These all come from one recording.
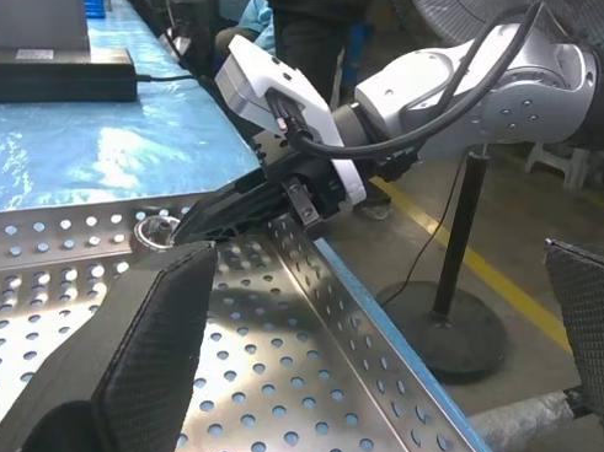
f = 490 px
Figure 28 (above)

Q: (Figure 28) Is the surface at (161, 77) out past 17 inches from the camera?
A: Yes
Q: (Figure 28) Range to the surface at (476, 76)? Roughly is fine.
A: Somewhere near 11 inches.
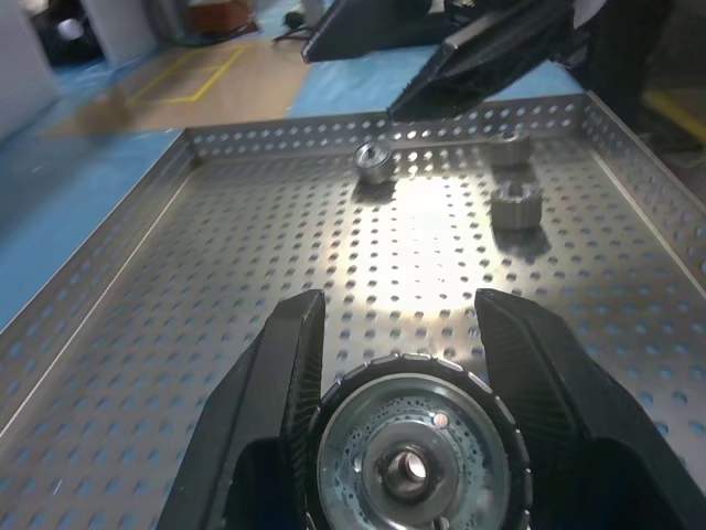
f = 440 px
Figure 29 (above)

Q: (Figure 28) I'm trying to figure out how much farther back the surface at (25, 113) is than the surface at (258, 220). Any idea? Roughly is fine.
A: 10 inches.
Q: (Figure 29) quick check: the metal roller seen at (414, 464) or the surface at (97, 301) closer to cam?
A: The metal roller seen at (414, 464) is closer to the camera.
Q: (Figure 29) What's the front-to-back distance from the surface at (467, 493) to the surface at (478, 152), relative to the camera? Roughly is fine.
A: 13 inches behind.
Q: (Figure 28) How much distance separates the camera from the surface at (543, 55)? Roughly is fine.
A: Depth: 11 inches.
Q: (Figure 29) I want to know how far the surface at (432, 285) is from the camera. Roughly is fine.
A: The camera is 11 inches from the surface at (432, 285).
